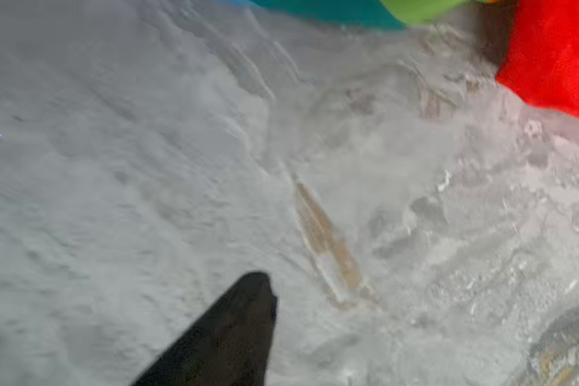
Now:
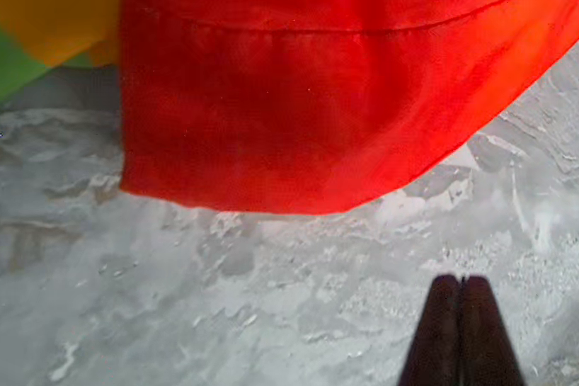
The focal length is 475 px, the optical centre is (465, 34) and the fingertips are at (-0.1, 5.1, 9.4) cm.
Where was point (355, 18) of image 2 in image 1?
out of view
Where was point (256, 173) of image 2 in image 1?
out of view
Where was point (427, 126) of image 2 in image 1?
out of view
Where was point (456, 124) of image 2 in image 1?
out of view
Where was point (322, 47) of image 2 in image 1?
out of view
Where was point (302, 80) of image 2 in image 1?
out of view
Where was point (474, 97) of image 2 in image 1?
out of view
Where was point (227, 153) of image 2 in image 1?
[576, 61]
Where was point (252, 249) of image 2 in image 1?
[547, 152]
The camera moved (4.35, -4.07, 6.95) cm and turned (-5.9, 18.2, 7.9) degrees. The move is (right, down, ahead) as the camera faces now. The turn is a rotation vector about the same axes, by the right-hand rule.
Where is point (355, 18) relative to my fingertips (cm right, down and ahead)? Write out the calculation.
In image 1: out of view, so can't triangulate
Depth by eye ≈ 12.9 cm
Right of the camera = (x − centre x) × depth / focal length = (355 − 465) × 12.9 / 475 = -3.0 cm
Down from the camera = (y − centre y) × depth / focal length = (18 − 34) × 12.9 / 475 = -0.4 cm
Offset = (right, down, depth) − fingertips = (-3.0, -0.4, 12.9) − (-0.1, 5.1, 9.4) = (-2.9, -5.5, 3.5) cm
Between the fingers? no
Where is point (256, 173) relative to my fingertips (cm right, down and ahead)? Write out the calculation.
In image 1: out of view, so can't triangulate
Depth by eye ≈ 12.5 cm
Right of the camera ≈ -5.5 cm
Down from the camera ≈ 3.4 cm
Offset = (right, down, depth) − fingertips = (-5.5, 3.4, 12.5) − (-0.1, 5.1, 9.4) = (-5.4, -1.7, 3.1) cm
Between the fingers? no
